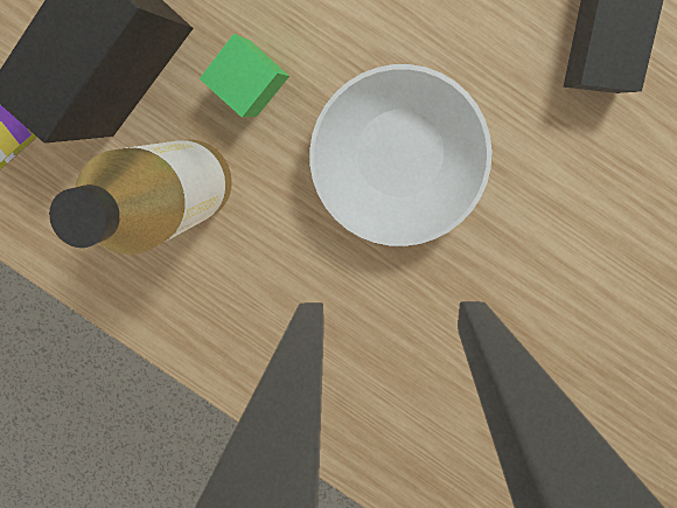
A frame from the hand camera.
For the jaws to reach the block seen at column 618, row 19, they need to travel 15.2 centimeters right, 3.3 centimeters up and 25.1 centimeters forward.
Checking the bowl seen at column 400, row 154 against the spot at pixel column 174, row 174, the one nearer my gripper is the spot at pixel column 174, row 174.
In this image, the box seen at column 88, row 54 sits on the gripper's left.
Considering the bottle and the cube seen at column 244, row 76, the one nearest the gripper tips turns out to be the bottle.
